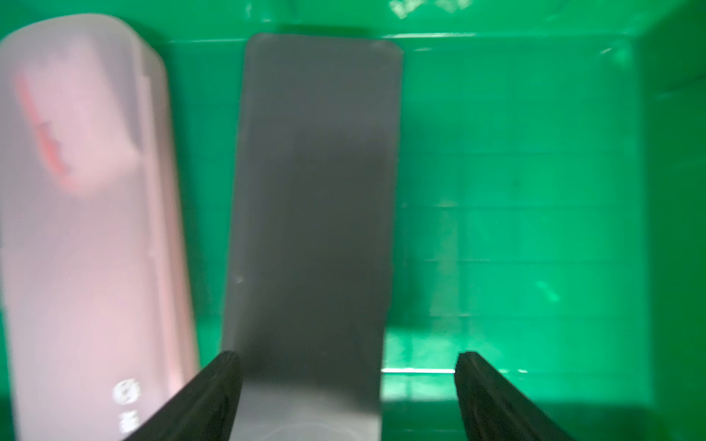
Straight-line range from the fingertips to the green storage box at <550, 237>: 0.111 meters.
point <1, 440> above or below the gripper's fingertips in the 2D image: Below.
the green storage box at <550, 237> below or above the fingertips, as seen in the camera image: Above.
